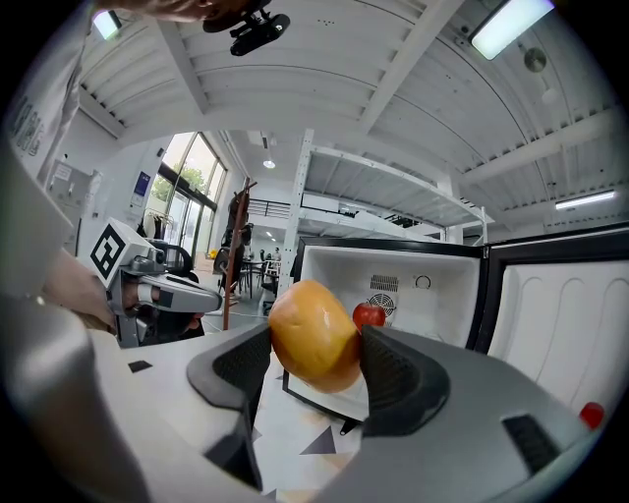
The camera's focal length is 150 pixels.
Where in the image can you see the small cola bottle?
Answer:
No small cola bottle visible.
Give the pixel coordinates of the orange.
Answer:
(313, 334)
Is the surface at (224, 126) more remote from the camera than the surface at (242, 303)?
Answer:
No.
